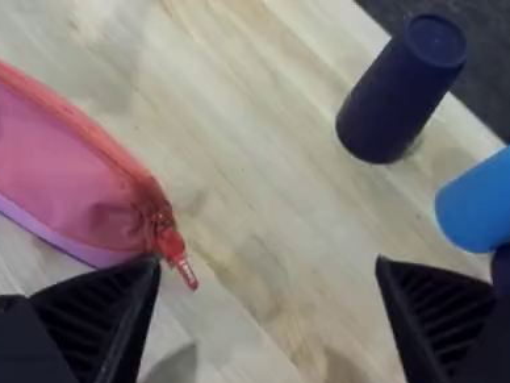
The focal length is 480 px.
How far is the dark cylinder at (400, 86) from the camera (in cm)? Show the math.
Actual span ≈ 6.0 cm
Opposite edges: (370, 67), (432, 108)
Span in pixels = √((432 - 370)² + (108 - 67)²) = 74 px
Depth = focal length × actual span / span in pixels = 480 × 6.0 / 74 = 38.9 cm
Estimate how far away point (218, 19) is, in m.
0.48
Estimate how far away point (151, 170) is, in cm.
40.6
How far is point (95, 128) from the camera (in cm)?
31.8
